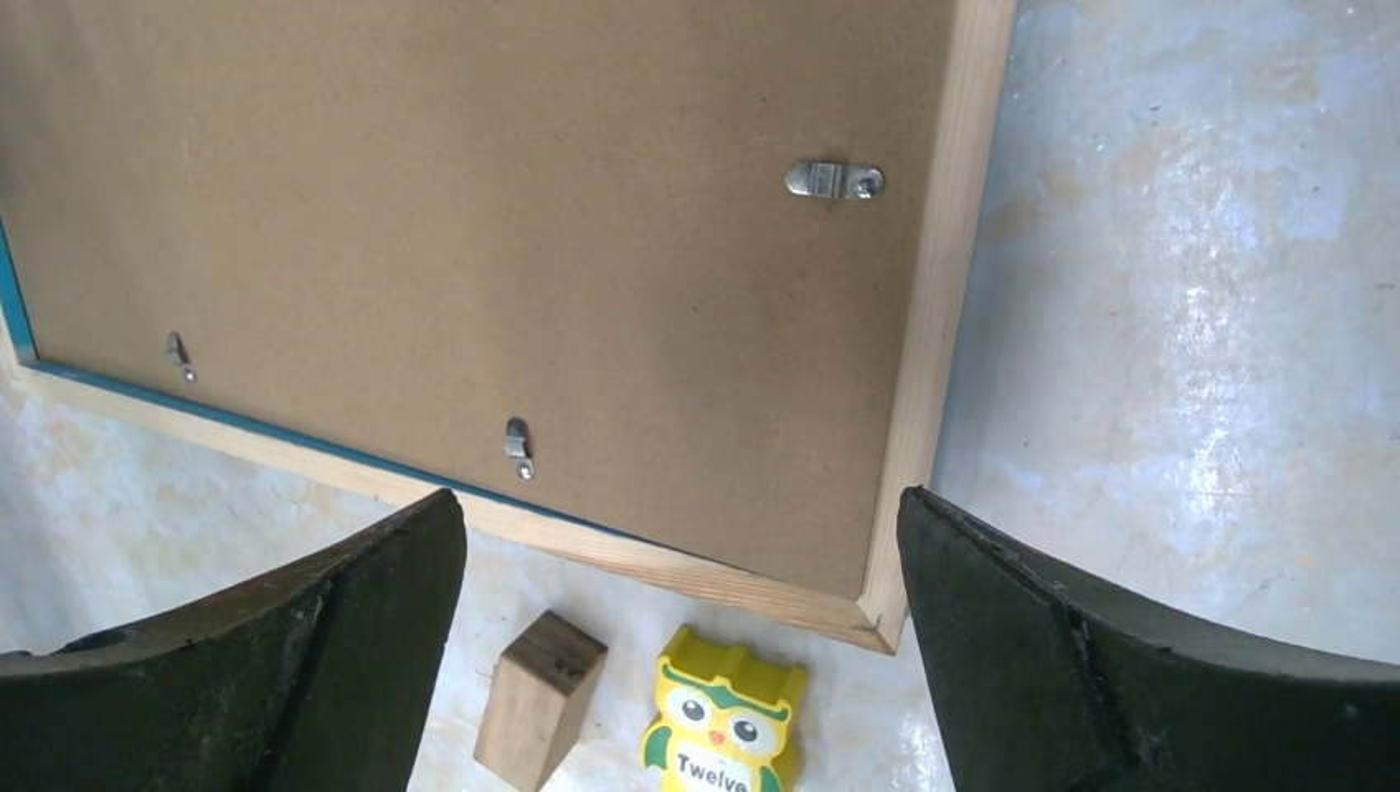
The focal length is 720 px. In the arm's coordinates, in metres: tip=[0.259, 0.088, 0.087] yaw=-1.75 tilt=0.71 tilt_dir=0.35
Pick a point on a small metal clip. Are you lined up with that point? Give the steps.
Small metal clip: pixel (824, 180)
Spot straight below the gripper: (767, 424)
Gap right in the picture ≈ 0.014 m
Gap up in the picture ≈ 0.064 m
Picture right, in the arm's axes = (cos(yaw), sin(yaw)) = (cos(-1.75), sin(-1.75)) = (-0.178, -0.984)
Picture up, in the arm's axes = (-sin(yaw), cos(yaw)) = (0.984, -0.178)
Move = gap right · picture right + gap up · picture up = 0.014 · (-0.178, -0.984) + 0.064 · (0.984, -0.178) = (0.060, -0.025) m
Target = tip + move = (0.259, 0.088) + (0.060, -0.025) = (0.319, 0.063) m
Distance to move = √(0.060² + (-0.025)²) = 0.065 m
Lined up (within 0.02 m)? 0.065 ≥ 0.02, so no
